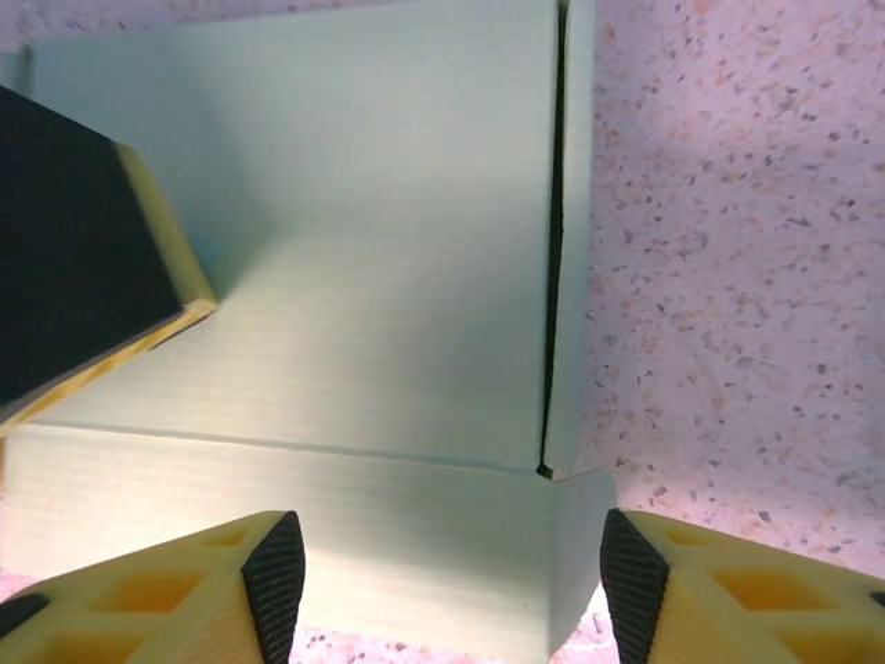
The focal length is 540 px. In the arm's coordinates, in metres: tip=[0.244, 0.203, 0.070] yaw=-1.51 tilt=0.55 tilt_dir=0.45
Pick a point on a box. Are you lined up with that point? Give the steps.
Box: at (374, 172)
Spot straight below the gripper: (471, 511)
Offset right in the picture ~ -0.023 m
Offset up in the picture ~ 0.074 m
Picture right, in the arm's axes = (cos(yaw), sin(yaw)) = (cos(-1.51), sin(-1.51)) = (0.061, -0.998)
Picture up, in the arm's axes = (-sin(yaw), cos(yaw)) = (0.998, 0.061)
Move = offset right * picture right + offset up * picture up = -0.023 * (0.061, -0.998) + 0.074 * (0.998, 0.061) = (0.072, 0.027) m
Target = tip + move = (0.244, 0.203) + (0.072, 0.027) = (0.316, 0.230) m
Distance to move = sqrt(0.072**2 + 0.027**2) = 0.077 m
Lined up (within 0.02 m)? 0.077 >= 0.02, so no
